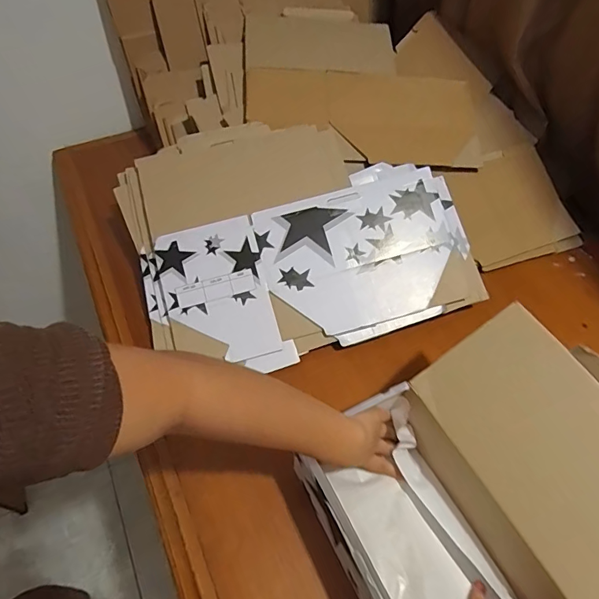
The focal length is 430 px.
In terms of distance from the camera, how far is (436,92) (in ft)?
2.582

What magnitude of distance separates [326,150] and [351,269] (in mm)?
207

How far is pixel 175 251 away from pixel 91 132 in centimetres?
49.4

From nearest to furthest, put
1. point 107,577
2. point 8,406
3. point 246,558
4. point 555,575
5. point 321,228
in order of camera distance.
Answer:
point 8,406, point 555,575, point 246,558, point 321,228, point 107,577

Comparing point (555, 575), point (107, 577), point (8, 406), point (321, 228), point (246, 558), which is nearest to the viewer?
point (8, 406)

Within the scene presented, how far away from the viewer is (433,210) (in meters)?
0.633

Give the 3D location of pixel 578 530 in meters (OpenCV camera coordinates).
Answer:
(0.255, 0.211, 0.397)

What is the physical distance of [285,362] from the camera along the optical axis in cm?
59.9

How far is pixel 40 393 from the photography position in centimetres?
20.7

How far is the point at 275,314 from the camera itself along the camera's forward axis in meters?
0.609

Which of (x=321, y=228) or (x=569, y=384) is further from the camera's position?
(x=321, y=228)

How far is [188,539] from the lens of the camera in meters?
0.490

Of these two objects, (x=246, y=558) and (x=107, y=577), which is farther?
(x=107, y=577)

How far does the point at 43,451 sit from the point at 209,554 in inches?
13.52

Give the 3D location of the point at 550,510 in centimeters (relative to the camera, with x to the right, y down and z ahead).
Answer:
(23.9, 20.2, 41.3)

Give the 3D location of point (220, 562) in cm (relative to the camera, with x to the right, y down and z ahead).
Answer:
(-8.7, 29.0, 47.8)

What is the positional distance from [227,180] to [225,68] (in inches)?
8.68

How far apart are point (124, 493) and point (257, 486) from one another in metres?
0.868

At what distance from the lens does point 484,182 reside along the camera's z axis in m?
0.741

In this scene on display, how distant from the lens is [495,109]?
0.800 metres

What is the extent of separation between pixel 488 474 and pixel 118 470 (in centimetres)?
108.7

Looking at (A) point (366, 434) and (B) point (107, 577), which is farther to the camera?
(B) point (107, 577)

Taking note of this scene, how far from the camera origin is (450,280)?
0.620m
